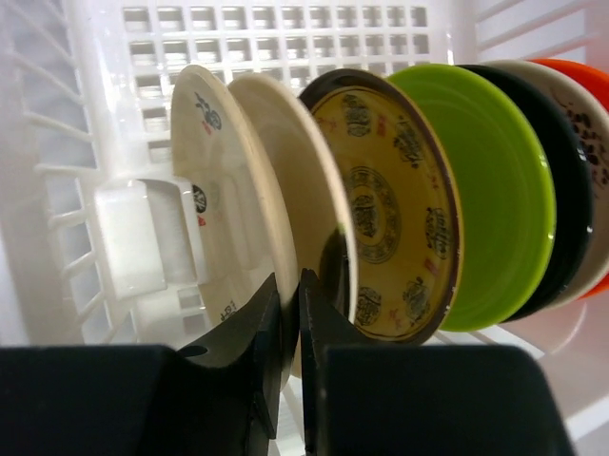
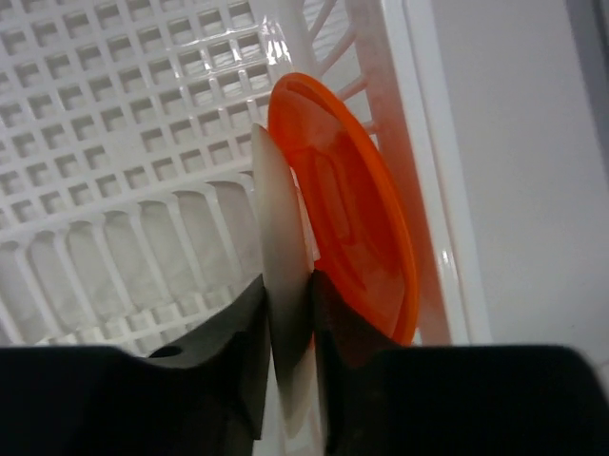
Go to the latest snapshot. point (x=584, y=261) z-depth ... 312 millimeters
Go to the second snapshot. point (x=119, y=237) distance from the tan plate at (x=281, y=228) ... 186 millimeters
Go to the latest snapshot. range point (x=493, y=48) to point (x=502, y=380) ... 302 millimeters
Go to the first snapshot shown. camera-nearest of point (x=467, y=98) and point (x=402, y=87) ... point (x=467, y=98)
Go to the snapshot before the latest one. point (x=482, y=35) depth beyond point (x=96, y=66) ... 54 millimeters
